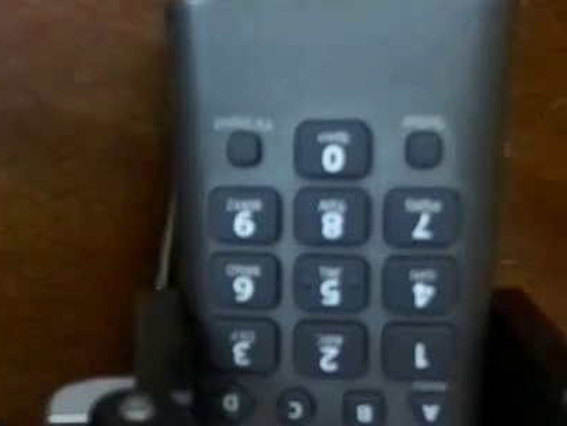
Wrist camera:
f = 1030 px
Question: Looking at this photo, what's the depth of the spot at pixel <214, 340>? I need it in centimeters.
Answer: approx. 15.4 cm

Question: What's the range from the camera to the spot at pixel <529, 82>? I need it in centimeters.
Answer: approx. 29.5 cm

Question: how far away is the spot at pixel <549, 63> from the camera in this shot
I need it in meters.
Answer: approx. 0.298 m

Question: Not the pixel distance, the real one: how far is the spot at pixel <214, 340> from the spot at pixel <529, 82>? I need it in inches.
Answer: approx. 6.7 in

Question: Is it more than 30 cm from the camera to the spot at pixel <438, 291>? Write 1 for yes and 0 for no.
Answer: 0

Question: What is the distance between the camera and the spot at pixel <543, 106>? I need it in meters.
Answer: approx. 0.297 m

